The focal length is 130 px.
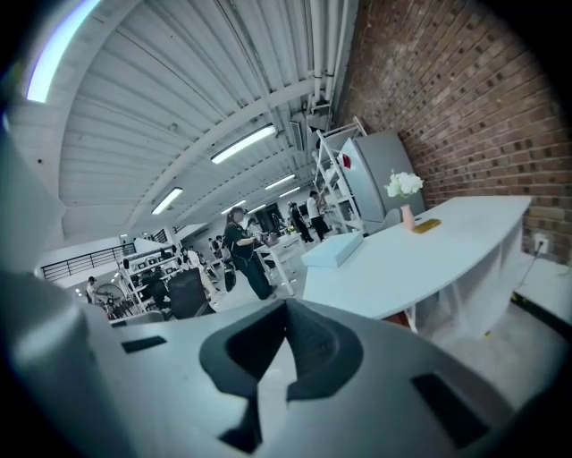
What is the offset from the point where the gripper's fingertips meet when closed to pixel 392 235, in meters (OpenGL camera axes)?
(0.587, 0.030, -0.523)

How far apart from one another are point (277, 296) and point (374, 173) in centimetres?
210.6

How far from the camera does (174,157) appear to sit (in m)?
1.851

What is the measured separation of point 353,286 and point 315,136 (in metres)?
3.232

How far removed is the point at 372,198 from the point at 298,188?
3580mm

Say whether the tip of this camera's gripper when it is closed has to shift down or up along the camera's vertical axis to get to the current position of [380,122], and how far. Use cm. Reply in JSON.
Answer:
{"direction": "up", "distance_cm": 133.0}

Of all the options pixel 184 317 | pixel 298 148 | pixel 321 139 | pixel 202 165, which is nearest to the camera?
pixel 184 317

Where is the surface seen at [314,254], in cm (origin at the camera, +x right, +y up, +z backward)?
(15.0, -12.6, -72.6)

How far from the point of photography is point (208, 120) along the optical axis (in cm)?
153.7

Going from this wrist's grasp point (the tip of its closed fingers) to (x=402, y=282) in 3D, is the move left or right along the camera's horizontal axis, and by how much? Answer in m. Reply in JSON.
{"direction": "right", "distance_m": 0.345}

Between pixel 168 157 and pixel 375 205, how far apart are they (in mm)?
3182

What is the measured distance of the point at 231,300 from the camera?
8.126ft

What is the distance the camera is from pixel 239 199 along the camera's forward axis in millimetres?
4261

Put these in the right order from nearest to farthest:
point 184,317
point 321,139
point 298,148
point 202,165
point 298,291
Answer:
point 184,317 < point 321,139 < point 298,291 < point 202,165 < point 298,148

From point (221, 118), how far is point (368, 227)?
8.708 ft

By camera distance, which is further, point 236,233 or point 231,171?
point 231,171

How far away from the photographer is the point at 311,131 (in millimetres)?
2093

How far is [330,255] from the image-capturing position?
0.620 metres

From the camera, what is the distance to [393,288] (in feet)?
1.013

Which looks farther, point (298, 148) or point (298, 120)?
point (298, 148)

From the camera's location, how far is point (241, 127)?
199.3 cm

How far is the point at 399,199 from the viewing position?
1048 millimetres

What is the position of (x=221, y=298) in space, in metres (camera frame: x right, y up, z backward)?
(-1.484, -1.512, -2.708)

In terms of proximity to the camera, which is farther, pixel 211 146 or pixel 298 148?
pixel 298 148

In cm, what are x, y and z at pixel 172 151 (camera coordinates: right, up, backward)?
(-194.8, 136.9, -170.4)

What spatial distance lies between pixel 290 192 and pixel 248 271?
3342 mm

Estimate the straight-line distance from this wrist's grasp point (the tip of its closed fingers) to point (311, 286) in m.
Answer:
0.477
